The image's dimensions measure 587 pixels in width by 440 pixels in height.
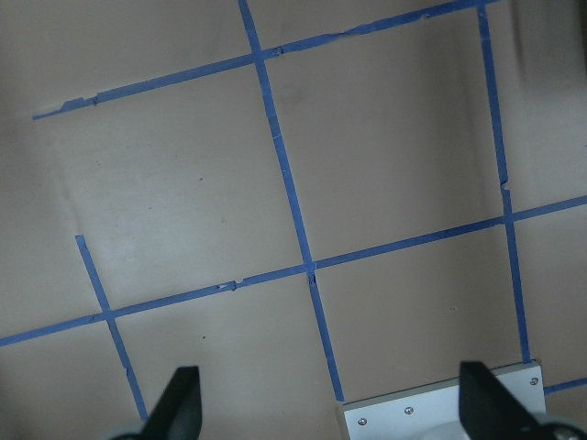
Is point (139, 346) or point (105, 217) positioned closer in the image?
point (105, 217)

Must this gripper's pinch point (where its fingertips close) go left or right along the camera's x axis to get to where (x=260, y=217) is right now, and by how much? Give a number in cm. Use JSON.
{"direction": "left", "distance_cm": 5.1}

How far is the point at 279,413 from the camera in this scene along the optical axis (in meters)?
0.55

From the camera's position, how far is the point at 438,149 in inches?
18.75

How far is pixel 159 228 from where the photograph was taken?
1.604ft

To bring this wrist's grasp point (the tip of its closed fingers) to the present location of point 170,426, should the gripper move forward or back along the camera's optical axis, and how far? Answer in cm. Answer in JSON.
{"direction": "back", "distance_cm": 4.8}

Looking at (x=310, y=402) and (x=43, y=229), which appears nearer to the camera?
(x=43, y=229)

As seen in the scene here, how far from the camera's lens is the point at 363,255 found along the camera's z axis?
502 millimetres

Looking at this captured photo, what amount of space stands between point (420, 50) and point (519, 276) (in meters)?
0.29

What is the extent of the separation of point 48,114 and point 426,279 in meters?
0.47

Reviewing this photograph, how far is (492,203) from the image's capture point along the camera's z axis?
0.49 metres

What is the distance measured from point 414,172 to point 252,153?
0.18m

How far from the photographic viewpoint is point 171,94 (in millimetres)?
456

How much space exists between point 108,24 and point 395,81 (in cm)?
30.6

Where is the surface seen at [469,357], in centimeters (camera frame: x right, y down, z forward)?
(21.8, 17.4, 53.6)

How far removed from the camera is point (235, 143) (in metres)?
0.47

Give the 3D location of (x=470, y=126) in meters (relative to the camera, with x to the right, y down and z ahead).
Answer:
(0.193, -0.103, 0.471)

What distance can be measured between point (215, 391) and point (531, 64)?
0.53m

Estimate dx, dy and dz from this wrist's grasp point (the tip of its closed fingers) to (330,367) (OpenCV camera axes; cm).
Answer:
(3.2, 12.7, 37.4)

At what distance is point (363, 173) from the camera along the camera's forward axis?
0.48m

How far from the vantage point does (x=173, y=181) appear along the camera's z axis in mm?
477

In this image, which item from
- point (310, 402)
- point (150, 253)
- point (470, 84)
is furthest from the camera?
point (310, 402)

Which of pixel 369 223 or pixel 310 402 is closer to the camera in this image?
pixel 369 223

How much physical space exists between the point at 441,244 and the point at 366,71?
216mm

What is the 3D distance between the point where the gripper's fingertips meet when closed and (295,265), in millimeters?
343

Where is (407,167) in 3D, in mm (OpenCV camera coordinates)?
(126, -59, 480)

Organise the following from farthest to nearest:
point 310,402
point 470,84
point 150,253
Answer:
point 310,402
point 150,253
point 470,84
